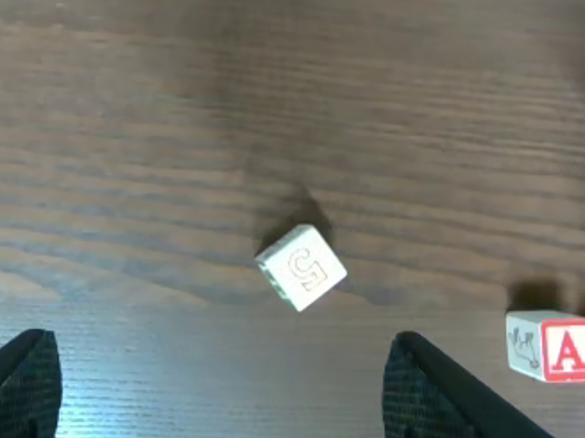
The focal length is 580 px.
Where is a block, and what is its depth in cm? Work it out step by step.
Pixel: (303, 269)
Opposite edges: (281, 240), (322, 294)
Apparent span = √((322 − 281)² + (294 − 240)²) = 68 px
Physical span ≈ 3.3 cm
Depth = focal length × physical span / apparent span = 580 × 3.3 / 68 = 28.1 cm
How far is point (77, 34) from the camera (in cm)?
31.2
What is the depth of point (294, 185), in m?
0.315
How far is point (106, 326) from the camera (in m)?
0.295
